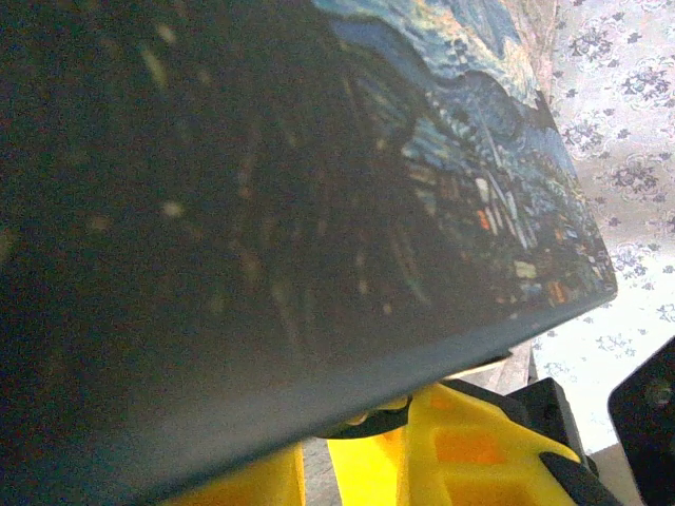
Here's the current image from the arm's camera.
The photo places the starry-print box @ (316, 190) at a depth of 5.7 cm.
The photo places the surface at (656, 44) at a depth of 50.2 cm.
The photo places the surface at (177, 449) at a depth of 4.0 cm.
